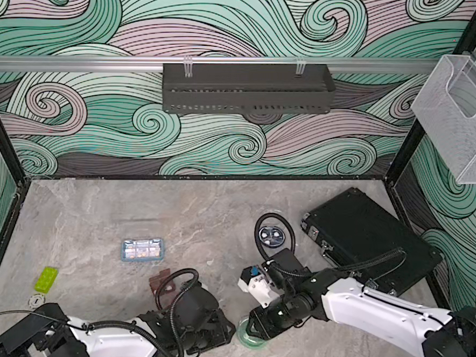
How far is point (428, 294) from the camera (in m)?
0.979
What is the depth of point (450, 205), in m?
1.018
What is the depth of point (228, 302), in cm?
97.7
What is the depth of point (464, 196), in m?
0.965
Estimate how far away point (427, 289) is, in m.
0.992
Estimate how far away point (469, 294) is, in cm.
94.8
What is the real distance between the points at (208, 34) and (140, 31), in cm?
16.1
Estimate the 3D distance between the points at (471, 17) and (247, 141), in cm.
60.0
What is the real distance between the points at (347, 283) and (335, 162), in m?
0.715
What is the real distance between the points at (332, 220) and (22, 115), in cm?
91.4
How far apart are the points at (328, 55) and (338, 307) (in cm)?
66.1
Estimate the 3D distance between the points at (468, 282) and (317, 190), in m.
0.453
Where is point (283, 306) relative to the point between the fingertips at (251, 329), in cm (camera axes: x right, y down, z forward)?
4.5, -8.0, -11.3
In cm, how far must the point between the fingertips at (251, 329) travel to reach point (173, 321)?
25.0
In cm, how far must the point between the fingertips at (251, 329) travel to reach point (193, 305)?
25.2
